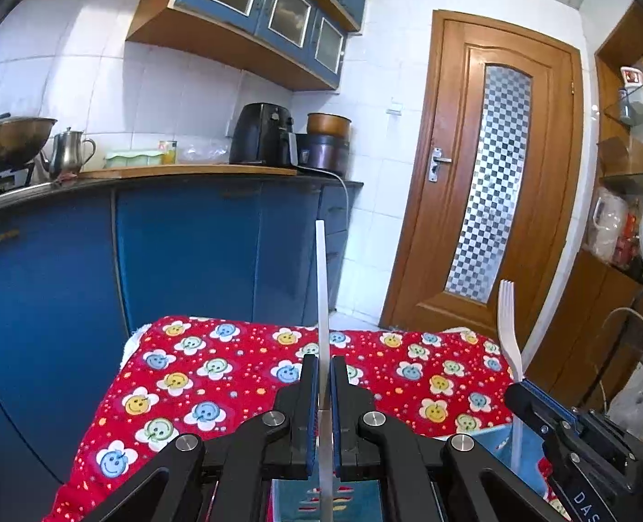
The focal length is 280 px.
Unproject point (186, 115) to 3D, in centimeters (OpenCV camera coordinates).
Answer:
(-56.7, -62.8, 98.1)

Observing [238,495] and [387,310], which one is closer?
[238,495]

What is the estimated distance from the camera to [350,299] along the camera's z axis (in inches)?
65.74

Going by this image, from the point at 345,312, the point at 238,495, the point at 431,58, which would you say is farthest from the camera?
the point at 345,312

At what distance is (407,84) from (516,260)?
3.526 feet

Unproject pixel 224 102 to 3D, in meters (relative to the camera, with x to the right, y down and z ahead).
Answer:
(-0.457, -0.762, 1.127)

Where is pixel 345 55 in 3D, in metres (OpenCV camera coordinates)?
(0.134, -1.223, 1.333)

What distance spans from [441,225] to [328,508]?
142.4cm

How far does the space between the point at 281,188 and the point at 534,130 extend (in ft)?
4.13

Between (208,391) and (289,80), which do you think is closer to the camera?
(208,391)

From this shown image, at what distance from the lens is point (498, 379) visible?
33.4 centimetres

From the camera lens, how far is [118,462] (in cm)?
14.3

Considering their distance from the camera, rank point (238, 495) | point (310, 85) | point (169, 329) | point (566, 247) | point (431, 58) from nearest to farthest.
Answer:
1. point (238, 495)
2. point (169, 329)
3. point (566, 247)
4. point (431, 58)
5. point (310, 85)

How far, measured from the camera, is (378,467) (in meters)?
0.06

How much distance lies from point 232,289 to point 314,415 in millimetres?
802

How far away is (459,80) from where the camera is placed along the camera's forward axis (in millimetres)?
1111

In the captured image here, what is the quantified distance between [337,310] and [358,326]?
188mm

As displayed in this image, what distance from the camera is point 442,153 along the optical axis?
125.6 cm

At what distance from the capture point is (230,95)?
3.734 feet

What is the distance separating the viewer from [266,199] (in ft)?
2.83

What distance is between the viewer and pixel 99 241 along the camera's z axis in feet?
1.37

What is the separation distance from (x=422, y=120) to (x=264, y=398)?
1440 mm
